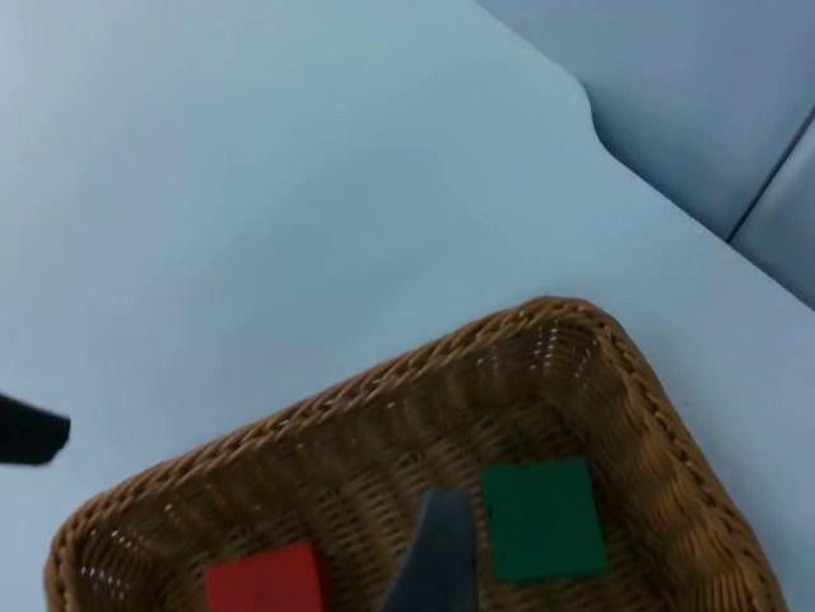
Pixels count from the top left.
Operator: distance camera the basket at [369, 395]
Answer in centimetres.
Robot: 37.2 centimetres.
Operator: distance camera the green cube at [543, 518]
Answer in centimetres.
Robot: 34.7 centimetres.
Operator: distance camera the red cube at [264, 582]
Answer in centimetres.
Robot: 34.4 centimetres.
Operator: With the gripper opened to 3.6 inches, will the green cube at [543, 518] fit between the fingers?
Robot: Yes.
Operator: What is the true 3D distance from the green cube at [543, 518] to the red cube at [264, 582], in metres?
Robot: 0.126 metres.
